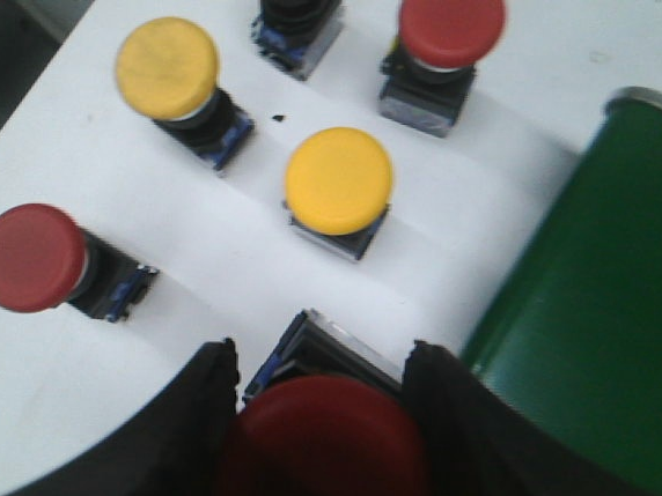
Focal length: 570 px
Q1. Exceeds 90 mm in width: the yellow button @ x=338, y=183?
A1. No.

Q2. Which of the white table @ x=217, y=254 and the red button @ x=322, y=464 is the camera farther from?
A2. The white table.

